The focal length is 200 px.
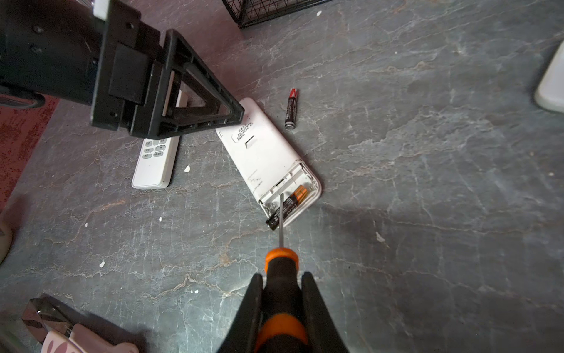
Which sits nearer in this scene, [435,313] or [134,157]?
[435,313]

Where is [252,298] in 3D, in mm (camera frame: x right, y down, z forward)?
(-9, 41, 69)

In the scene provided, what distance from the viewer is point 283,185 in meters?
0.171

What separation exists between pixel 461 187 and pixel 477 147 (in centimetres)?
3.0

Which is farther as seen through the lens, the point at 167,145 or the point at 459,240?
the point at 167,145

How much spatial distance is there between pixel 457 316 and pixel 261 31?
1.088ft

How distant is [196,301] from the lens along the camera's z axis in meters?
0.187

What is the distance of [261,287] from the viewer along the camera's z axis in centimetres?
7.4

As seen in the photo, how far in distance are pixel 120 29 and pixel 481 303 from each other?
9.85 inches

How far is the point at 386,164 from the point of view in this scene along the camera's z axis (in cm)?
16.0

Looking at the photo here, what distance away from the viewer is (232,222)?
7.80 inches

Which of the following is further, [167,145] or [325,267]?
[167,145]

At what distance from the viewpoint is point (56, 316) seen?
0.246m

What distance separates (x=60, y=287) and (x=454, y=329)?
0.436m

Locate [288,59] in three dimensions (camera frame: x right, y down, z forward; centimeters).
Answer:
(1.2, -12.6, 23.8)

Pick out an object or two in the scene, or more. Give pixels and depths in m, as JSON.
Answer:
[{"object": "remote", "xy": [262, 153], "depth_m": 0.190}, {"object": "gold-ended battery", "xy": [294, 199], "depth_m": 0.166}, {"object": "red-ended battery", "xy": [291, 109], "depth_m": 0.203}, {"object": "screwdriver", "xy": [280, 255], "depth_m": 0.093}]

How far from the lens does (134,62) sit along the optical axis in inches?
4.51

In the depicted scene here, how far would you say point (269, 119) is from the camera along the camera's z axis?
220mm
